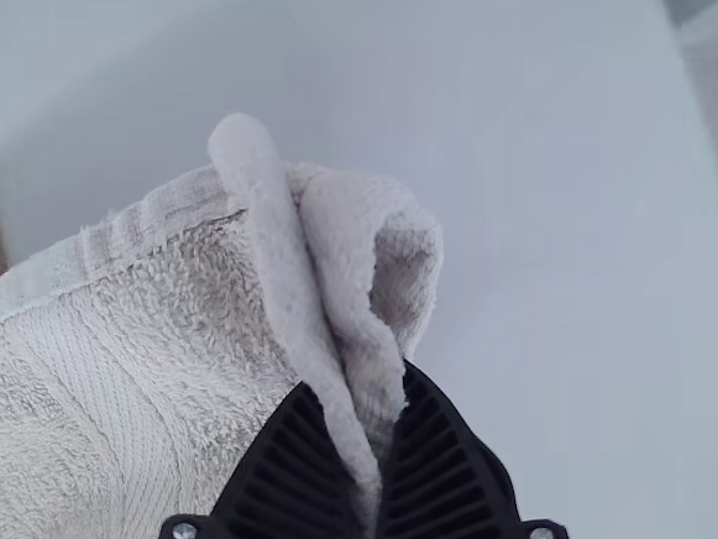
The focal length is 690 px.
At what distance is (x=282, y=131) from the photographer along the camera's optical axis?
15.7cm

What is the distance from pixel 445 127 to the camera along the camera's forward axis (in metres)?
0.15

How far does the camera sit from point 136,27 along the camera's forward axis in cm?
15.6

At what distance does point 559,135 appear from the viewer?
0.506ft

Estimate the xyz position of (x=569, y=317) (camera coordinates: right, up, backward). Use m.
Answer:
(0.050, -0.011, -0.157)

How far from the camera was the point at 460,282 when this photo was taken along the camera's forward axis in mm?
158

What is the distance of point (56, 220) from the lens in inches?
6.31

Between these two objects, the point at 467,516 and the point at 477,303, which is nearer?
the point at 467,516

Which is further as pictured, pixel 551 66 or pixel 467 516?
pixel 551 66

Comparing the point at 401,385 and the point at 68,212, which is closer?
the point at 401,385

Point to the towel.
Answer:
[157,338]

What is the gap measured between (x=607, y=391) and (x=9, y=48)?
18.6 centimetres

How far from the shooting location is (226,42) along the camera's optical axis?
0.15m

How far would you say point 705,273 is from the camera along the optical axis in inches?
6.13

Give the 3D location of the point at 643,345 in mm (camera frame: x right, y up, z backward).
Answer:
(71, -19, -157)

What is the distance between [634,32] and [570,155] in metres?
0.04

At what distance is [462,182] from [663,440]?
3.38 inches

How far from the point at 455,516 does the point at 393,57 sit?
0.344 ft
